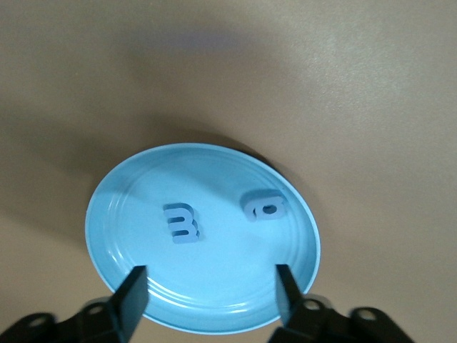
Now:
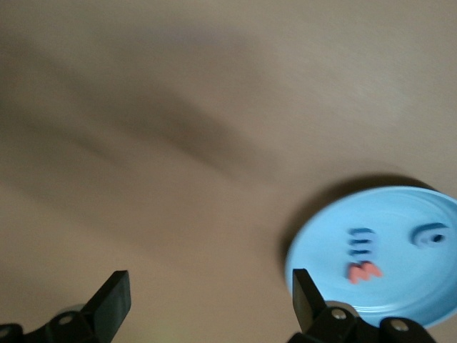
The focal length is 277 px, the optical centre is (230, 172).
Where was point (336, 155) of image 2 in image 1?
[116, 109]
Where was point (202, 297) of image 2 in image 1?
[33, 292]
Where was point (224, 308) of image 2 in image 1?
[61, 304]
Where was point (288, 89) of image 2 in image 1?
[29, 22]
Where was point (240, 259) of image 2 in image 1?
[56, 246]
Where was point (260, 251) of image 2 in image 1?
[74, 236]
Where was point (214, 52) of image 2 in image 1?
out of view
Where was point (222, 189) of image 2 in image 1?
[3, 160]
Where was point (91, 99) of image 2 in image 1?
out of view
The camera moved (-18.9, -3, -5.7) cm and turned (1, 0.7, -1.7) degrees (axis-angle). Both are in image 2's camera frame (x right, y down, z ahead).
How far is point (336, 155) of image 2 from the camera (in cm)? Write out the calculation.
Same point in image 1: (116, 109)
Lens distortion: small
Corrected for the turn = (116, 109) rotated by (-1, -0.7, 1.7) degrees = (114, 110)
Parallax in x = 114 - 336 = -222 px
Pixels from centre = 114 - 230 = -116 px
Depth = (focal length * move right - pixels from centre * move ahead) / parallax = (277 * (-18.9) - (-116) * (-5.7)) / (-222) = (-5235.3 - 661.2) / (-222) = -5896.5 / (-222) = 26.6 cm
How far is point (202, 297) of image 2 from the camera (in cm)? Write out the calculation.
Same point in image 1: (33, 292)
Lens distortion: small
Corrected for the turn = (33, 292) rotated by (-1, -0.7, 1.7) degrees = (23, 293)
Parallax in x = 23 - 202 = -179 px
Pixels from centre = 23 - 230 = -207 px
Depth = (focal length * move right - pixels from centre * move ahead) / parallax = (277 * (-18.9) - (-207) * (-5.7)) / (-179) = (-5235.3 - 1179.9) / (-179) = -6415.2 / (-179) = 35.8 cm
